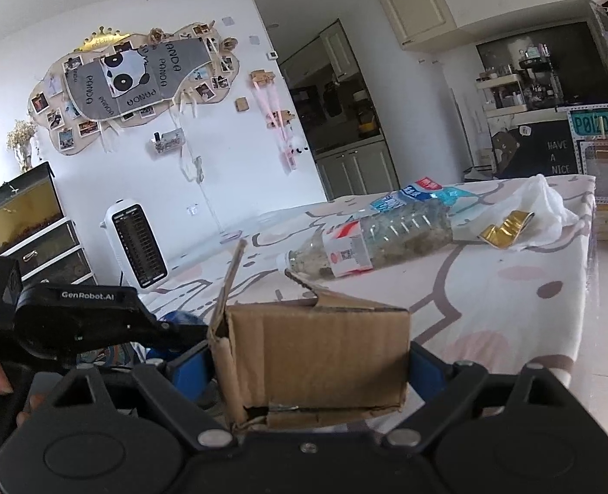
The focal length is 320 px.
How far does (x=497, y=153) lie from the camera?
1.855 metres

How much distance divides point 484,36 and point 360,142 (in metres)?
1.431

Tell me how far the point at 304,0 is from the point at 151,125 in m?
1.467

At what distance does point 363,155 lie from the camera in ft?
8.927

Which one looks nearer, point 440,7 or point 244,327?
point 244,327

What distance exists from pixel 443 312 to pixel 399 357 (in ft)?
0.502

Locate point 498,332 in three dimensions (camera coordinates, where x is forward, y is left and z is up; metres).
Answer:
(0.187, -0.133, -0.057)

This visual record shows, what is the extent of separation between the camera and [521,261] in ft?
0.877

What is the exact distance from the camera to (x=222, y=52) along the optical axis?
1.279 m

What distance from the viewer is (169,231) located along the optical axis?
3.922ft

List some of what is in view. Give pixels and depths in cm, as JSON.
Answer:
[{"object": "crumpled white plastic bag", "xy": [538, 208], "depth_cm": 29.1}, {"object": "gold wrapper", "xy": [506, 230], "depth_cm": 30.7}, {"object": "cardboard box", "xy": [318, 355], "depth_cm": 11.0}, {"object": "plastic bottle", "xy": [374, 243], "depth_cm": 37.4}]

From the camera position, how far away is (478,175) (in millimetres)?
2222

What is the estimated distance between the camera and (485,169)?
7.155ft

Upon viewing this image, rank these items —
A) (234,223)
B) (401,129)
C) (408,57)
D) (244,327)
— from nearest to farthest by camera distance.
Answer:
1. (244,327)
2. (234,223)
3. (408,57)
4. (401,129)

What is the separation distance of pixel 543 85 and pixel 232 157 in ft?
6.332

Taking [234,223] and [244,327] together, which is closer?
[244,327]

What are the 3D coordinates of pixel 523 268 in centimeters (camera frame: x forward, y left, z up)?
(25.4, -20.6, -1.8)

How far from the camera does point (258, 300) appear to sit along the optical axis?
16.65 inches
